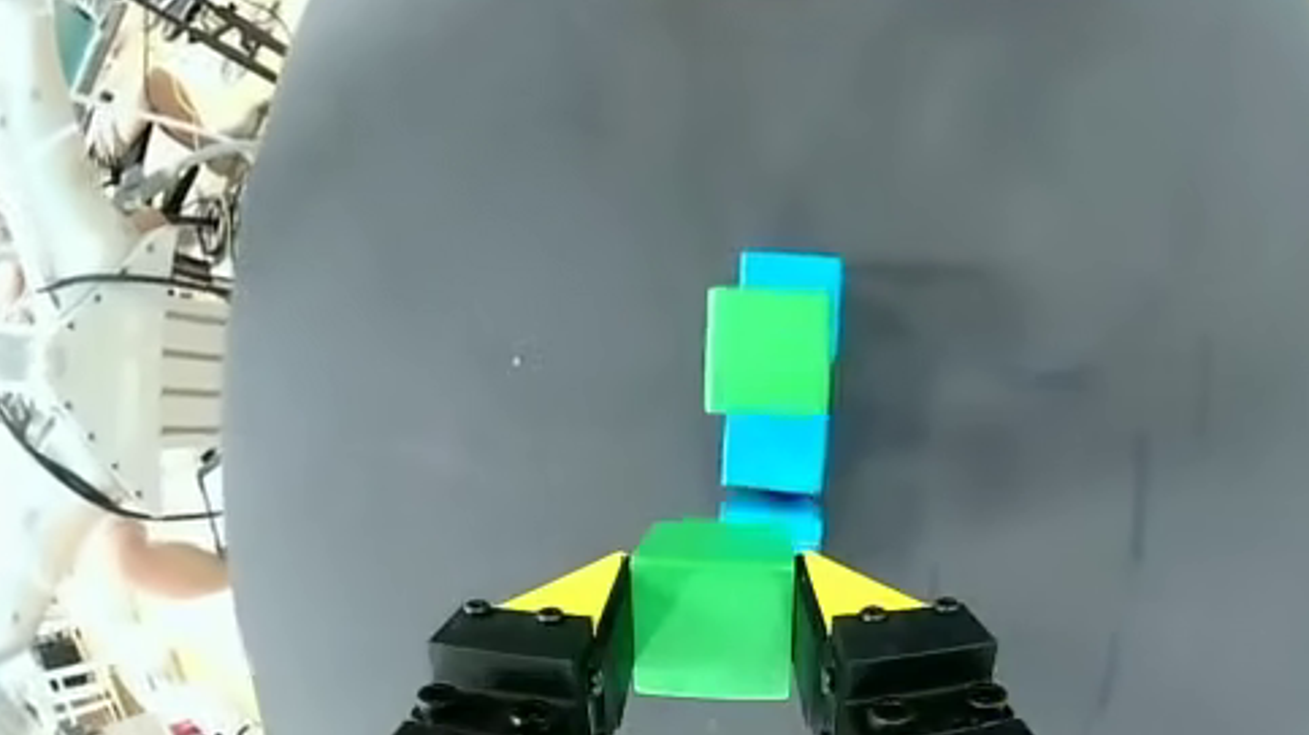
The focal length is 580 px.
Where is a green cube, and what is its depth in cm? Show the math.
Position in the image: (765, 351)
Edges: (705, 351), (827, 351)
Apparent span = 827 - 705 = 122 px
True span ~ 2.9 cm
Distance = focal length * true span / apparent span = 580 * 2.9 / 122 = 13.8 cm
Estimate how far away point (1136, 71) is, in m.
0.18
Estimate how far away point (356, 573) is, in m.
0.21
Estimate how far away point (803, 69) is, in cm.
20.1
